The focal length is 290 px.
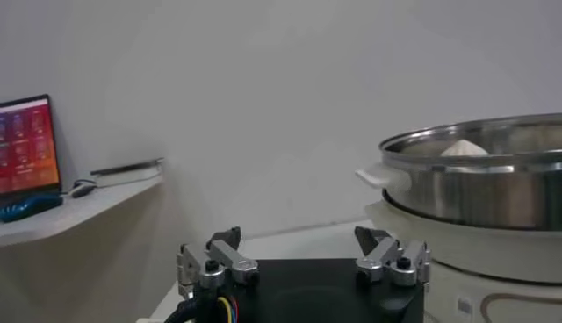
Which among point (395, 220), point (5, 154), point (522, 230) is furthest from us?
point (5, 154)

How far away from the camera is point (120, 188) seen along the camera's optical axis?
622 mm

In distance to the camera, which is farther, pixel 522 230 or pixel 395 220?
pixel 395 220

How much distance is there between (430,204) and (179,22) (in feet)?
2.123

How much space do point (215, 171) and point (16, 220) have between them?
0.379 meters

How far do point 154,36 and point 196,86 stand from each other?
147 mm

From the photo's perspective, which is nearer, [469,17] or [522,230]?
[522,230]

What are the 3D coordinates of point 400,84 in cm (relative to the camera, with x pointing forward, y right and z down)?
(66.6, 27.7, -18.8)

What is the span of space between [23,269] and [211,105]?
0.708 meters

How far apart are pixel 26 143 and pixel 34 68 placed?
7.25 inches

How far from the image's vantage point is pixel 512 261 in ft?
0.900

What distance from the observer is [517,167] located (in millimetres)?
256

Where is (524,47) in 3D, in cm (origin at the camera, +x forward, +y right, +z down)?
(63.9, 54.2, -26.3)

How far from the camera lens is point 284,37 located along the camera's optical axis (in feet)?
2.162

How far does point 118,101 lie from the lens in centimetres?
70.3

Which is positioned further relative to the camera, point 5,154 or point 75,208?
point 5,154

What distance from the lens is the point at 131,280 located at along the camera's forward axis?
2.606 ft

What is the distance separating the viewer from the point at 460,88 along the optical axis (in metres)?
0.661

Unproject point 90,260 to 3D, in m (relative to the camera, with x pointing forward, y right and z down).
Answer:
(0.787, -0.524, 0.257)

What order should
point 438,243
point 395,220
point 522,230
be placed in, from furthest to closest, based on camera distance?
point 395,220
point 438,243
point 522,230

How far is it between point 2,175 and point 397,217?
880 mm

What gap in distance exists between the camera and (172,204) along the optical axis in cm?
74.7

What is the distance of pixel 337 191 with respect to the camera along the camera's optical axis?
71.9 cm
